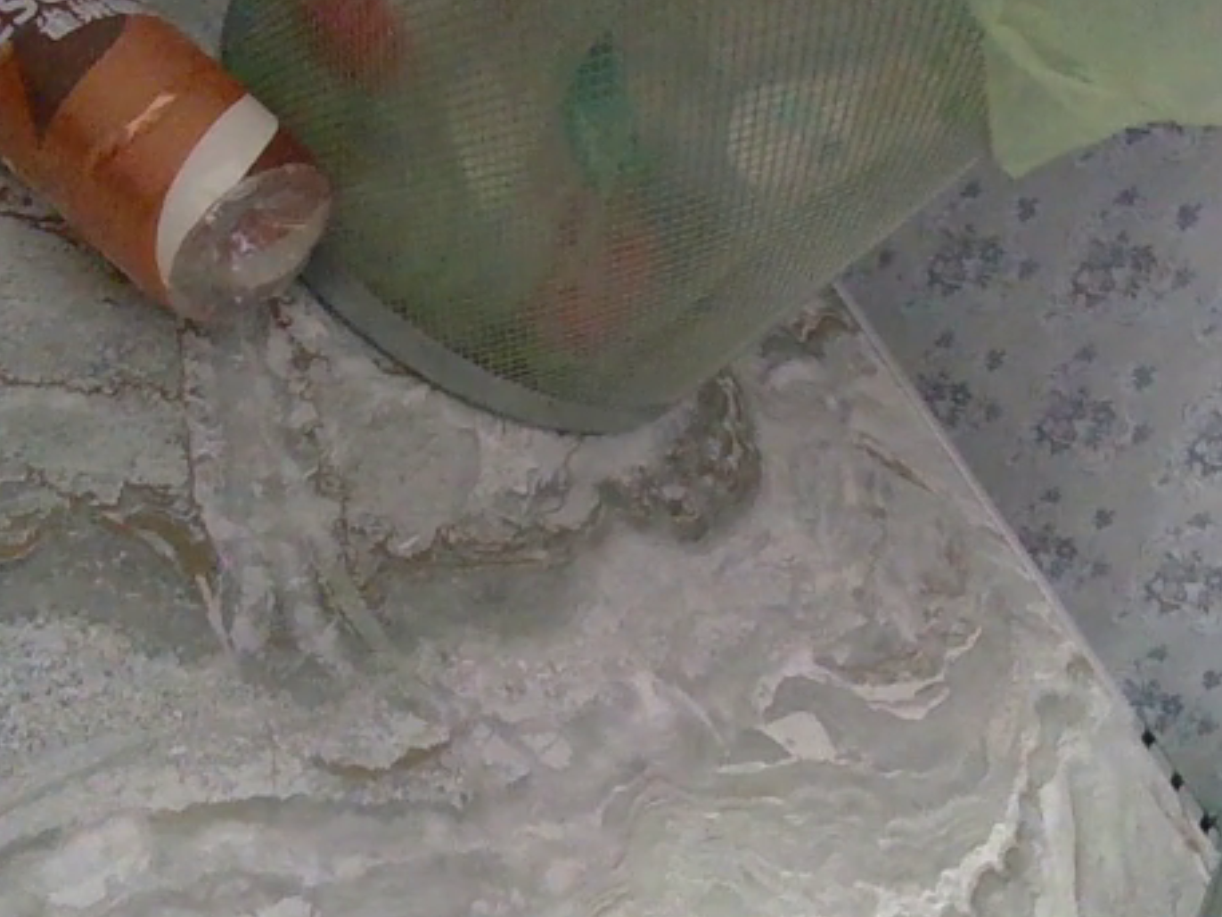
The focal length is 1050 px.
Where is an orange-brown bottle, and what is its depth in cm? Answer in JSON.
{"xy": [86, 92], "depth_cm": 25.3}
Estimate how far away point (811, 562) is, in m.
0.446
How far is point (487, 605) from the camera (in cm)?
32.8
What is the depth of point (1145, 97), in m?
0.246
